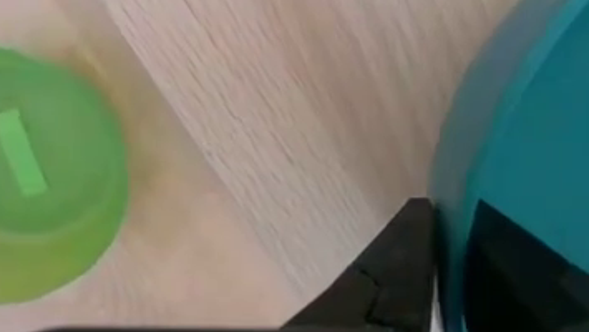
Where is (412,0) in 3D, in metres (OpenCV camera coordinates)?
(0.031, -0.044, 0.137)

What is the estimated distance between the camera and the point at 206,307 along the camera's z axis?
1.080 ft

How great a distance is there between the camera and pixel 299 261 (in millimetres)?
161

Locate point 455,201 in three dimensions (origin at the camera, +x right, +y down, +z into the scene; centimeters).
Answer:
(2.6, 0.6, 8.6)

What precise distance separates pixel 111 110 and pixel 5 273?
0.091 metres

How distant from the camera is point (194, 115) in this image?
0.474ft

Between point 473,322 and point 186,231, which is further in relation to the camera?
point 186,231

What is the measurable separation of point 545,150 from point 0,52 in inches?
9.69

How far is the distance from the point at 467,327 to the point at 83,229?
239 mm

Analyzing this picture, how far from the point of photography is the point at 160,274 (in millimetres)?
320

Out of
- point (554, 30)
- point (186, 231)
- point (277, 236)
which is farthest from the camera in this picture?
point (186, 231)

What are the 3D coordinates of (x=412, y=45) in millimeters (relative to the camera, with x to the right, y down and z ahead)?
(32, -33, 141)

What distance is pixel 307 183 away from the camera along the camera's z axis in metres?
0.153

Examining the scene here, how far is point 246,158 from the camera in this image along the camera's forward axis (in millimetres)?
149

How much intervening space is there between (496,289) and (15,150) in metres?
0.269

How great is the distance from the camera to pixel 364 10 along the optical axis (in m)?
0.137

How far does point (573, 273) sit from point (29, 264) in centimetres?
27.7

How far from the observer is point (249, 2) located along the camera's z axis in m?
0.135

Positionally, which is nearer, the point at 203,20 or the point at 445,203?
the point at 445,203

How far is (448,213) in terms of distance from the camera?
0.090m

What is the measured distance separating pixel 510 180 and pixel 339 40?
0.188 ft

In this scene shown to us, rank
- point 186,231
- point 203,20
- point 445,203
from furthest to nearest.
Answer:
point 186,231
point 203,20
point 445,203

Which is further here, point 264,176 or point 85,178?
point 85,178
